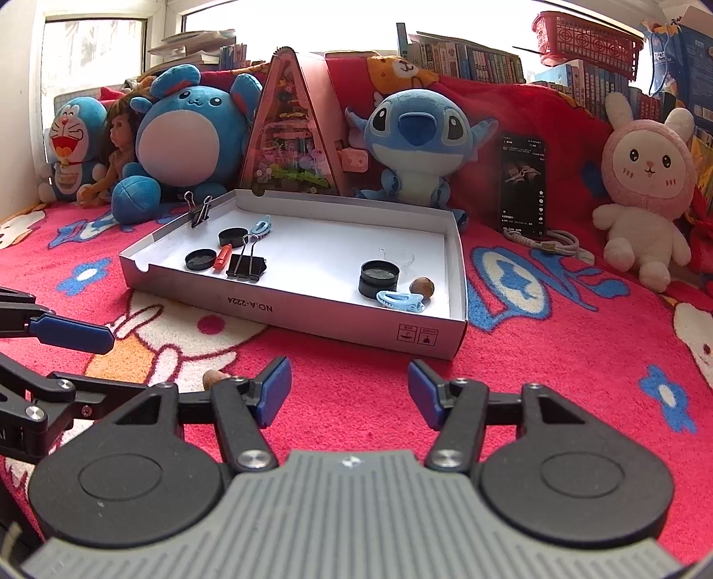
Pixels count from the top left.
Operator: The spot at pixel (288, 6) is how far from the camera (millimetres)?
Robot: about 613 mm
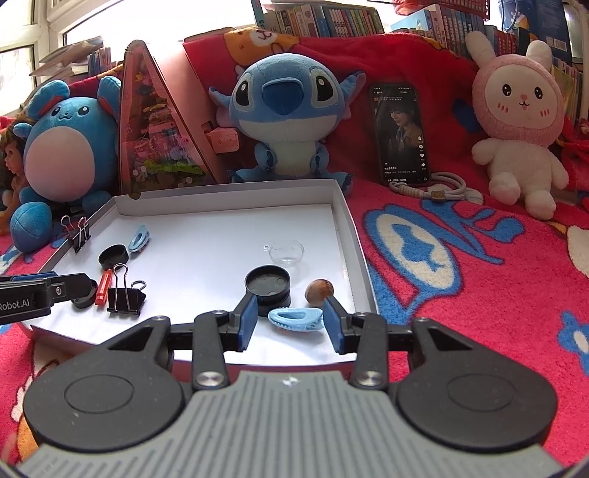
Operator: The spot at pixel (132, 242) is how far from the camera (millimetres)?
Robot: about 260 mm
